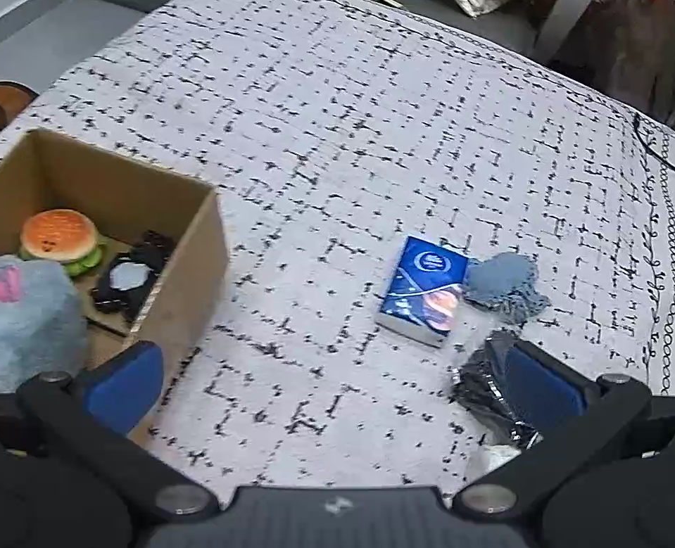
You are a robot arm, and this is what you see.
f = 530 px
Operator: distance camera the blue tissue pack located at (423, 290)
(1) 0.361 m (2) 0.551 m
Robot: (1)
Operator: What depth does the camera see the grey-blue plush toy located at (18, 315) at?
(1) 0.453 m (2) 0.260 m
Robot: (2)
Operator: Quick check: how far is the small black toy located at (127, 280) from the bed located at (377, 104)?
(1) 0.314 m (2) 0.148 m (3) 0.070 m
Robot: (1)
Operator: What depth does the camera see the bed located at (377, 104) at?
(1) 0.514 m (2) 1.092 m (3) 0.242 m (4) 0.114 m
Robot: (1)
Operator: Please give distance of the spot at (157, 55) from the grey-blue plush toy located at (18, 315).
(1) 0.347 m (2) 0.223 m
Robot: (1)
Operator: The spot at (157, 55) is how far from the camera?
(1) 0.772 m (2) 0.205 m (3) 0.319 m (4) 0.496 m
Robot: (4)
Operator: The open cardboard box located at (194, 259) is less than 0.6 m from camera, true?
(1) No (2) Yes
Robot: (2)
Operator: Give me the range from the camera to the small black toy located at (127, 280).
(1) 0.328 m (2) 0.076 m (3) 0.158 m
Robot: (1)
